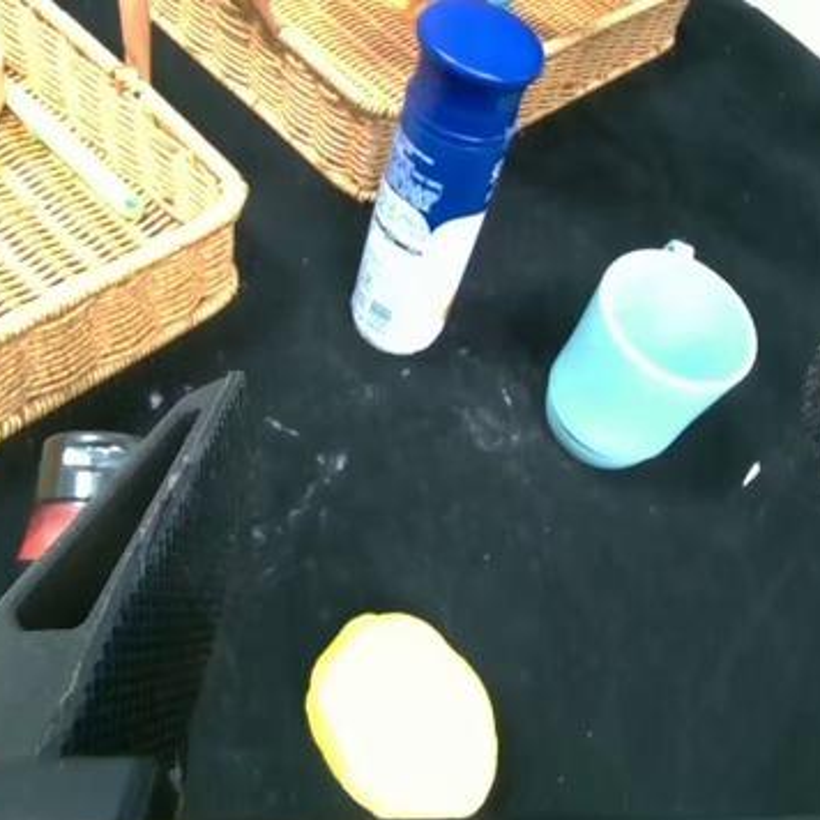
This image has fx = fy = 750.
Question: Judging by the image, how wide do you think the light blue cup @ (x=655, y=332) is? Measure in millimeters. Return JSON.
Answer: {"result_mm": 70}

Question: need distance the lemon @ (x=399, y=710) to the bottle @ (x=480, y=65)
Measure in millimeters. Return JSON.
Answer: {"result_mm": 229}

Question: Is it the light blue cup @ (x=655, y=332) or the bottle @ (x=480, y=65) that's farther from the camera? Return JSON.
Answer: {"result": "light blue cup"}

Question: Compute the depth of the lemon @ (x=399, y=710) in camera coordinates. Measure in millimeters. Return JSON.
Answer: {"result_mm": 258}

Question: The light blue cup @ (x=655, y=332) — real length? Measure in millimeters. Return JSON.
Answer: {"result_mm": 113}

